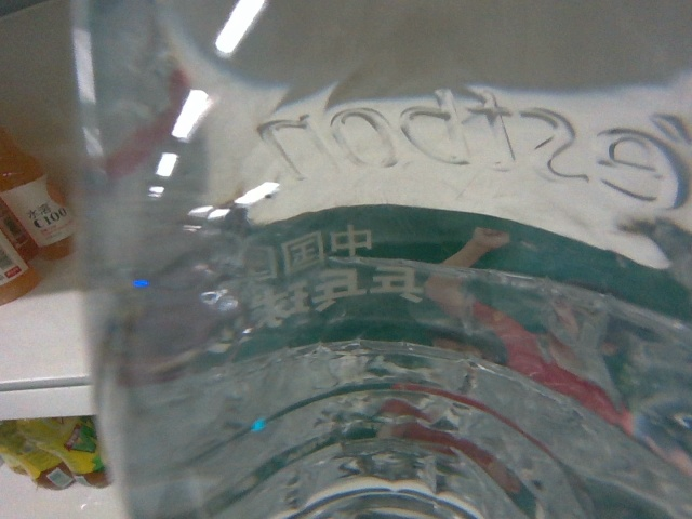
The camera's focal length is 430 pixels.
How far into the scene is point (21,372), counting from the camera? about 382 mm
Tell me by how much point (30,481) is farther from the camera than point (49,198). about 105 mm
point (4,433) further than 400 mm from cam yes
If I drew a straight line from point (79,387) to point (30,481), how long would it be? about 472 mm
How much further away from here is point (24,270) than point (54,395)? about 160 mm
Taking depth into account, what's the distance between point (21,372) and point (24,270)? about 192 mm
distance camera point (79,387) about 347 mm
